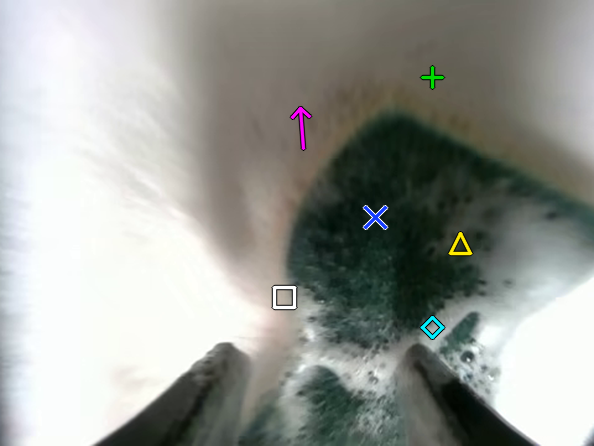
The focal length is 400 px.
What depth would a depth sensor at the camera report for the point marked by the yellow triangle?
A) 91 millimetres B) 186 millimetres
A
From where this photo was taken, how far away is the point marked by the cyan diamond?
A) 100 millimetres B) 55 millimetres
A
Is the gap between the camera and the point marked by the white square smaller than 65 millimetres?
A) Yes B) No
B
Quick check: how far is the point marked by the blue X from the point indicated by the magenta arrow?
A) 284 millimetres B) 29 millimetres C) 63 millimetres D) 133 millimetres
B
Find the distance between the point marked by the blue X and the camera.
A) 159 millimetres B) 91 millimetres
B
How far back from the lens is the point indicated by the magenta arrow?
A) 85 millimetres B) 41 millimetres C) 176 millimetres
A
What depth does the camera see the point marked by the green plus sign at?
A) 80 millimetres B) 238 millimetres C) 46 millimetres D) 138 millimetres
A
